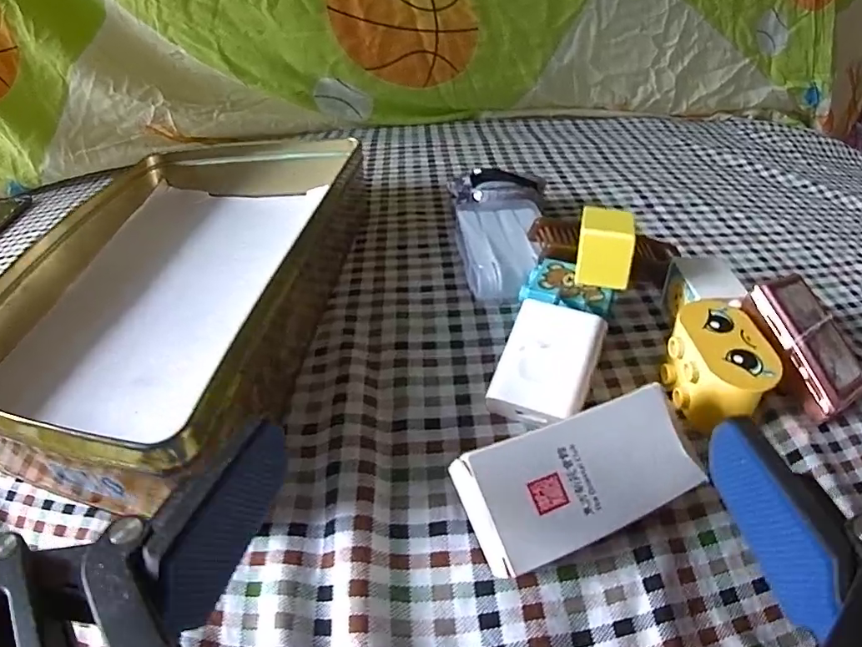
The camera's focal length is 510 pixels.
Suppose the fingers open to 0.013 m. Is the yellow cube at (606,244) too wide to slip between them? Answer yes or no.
yes
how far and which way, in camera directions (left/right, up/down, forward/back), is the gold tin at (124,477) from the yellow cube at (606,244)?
0.173 m to the left, then 0.081 m down, then 0.096 m back
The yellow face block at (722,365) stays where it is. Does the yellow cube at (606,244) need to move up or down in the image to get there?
down
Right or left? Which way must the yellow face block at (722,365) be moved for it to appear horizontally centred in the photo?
left
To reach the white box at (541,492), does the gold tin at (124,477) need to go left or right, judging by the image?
right
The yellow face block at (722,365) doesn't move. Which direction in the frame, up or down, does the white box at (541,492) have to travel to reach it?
up
